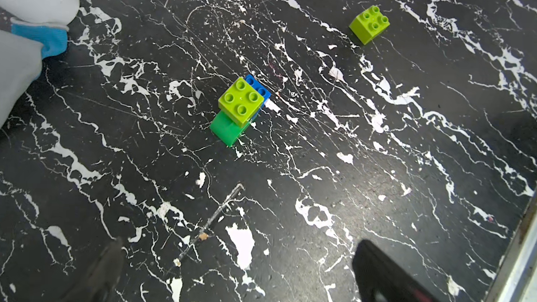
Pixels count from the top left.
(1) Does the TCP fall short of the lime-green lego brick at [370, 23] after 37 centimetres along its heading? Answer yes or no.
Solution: No
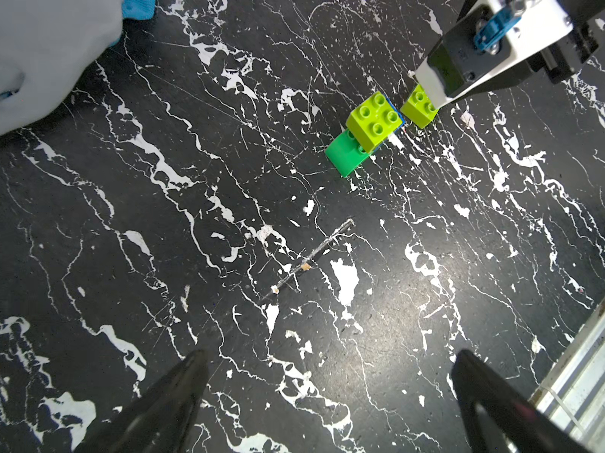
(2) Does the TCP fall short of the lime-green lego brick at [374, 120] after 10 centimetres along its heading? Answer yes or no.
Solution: Yes
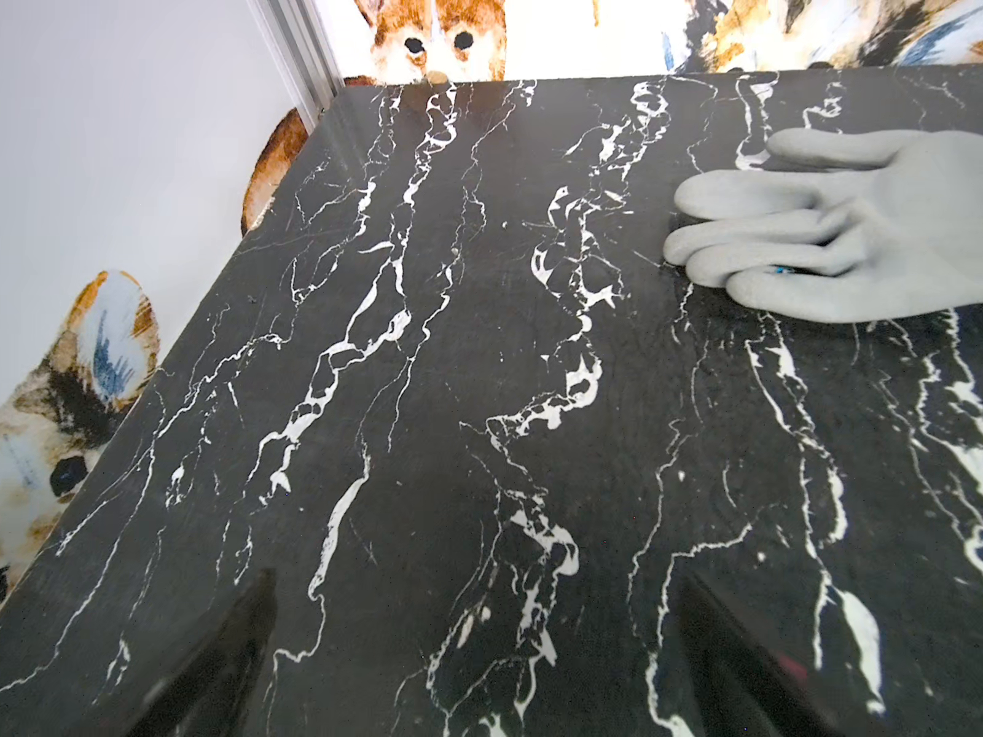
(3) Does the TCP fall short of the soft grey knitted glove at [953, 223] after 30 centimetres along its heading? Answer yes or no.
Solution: No
